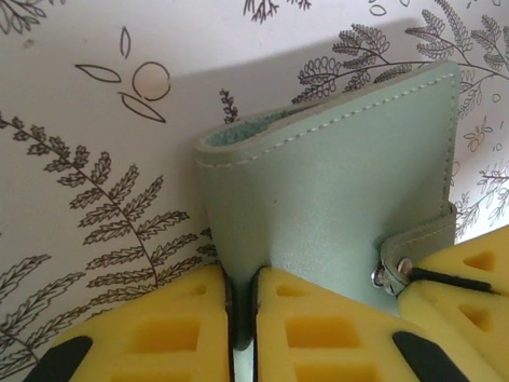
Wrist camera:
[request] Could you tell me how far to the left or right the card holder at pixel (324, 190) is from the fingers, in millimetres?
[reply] 18 mm to the right
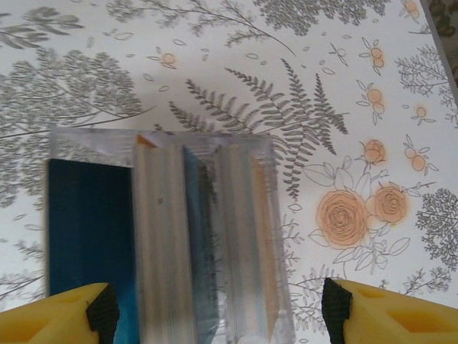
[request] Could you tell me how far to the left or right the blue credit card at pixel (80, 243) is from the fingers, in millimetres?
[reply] 51 mm to the left
